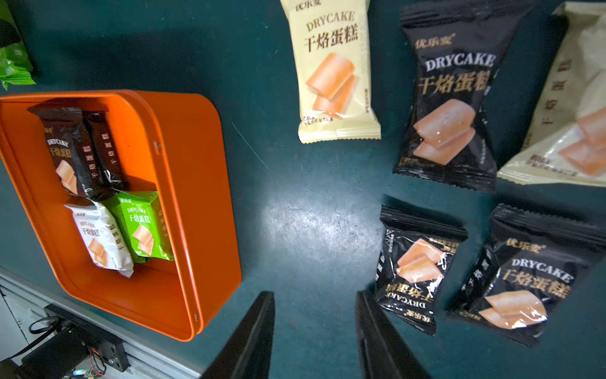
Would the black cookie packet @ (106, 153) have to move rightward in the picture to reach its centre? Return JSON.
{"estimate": "yes"}
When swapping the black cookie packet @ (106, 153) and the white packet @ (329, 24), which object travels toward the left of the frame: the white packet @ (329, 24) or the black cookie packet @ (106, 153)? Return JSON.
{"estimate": "the white packet"}
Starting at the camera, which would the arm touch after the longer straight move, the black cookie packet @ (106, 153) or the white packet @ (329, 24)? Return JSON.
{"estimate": "the black cookie packet"}
